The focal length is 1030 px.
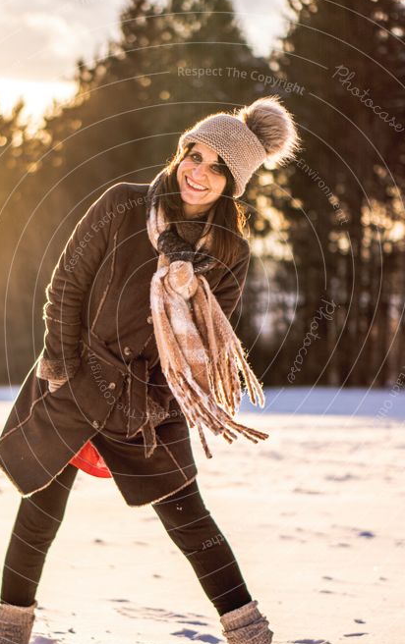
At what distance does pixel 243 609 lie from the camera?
10.5 ft

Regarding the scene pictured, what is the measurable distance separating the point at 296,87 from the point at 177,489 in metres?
10.8

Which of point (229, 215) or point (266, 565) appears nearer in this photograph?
point (229, 215)

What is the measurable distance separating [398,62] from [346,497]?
10074 millimetres

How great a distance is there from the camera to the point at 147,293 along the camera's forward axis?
127 inches

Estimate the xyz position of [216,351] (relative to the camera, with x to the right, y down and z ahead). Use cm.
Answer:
(5, 10, 335)

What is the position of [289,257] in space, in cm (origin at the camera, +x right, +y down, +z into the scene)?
(152, -112, 1808)

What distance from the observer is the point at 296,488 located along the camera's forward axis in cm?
682

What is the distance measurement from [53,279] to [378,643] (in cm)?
164

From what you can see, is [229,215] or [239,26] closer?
[229,215]

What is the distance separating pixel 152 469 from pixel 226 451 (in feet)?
18.6

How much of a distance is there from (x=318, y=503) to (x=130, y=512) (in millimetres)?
1173

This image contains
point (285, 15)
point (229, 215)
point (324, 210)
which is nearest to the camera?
point (229, 215)

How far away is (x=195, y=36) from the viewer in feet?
54.4

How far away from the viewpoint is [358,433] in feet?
33.3

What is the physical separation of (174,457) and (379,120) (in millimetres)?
13379

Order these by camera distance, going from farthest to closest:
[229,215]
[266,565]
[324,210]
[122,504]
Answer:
[324,210]
[122,504]
[266,565]
[229,215]

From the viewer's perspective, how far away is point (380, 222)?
681 inches

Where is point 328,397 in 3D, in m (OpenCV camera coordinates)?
(1.80, 1.07, 14.69)

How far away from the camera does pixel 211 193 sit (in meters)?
3.11

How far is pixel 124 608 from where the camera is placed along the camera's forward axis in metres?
3.88

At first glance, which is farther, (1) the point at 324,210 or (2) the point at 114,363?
(1) the point at 324,210

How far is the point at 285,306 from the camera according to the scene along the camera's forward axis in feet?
59.2
